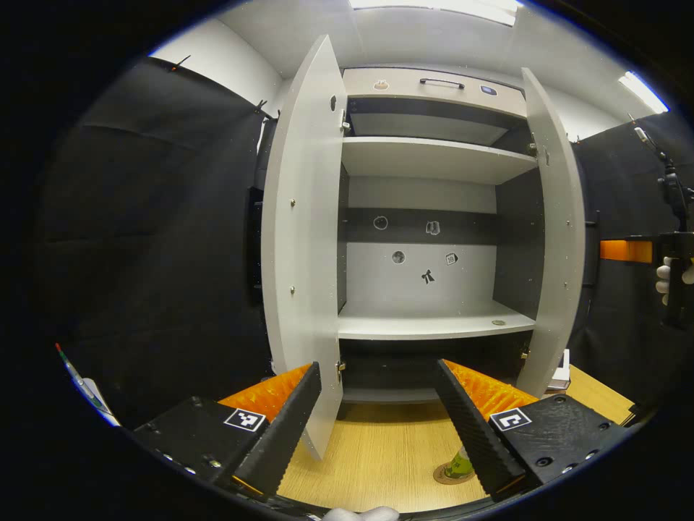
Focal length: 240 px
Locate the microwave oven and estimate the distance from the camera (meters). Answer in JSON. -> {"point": null, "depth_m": null}
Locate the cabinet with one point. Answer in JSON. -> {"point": [423, 325]}
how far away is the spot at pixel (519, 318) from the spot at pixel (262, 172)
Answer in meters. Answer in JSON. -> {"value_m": 1.344}
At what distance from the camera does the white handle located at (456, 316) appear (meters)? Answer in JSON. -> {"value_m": null}
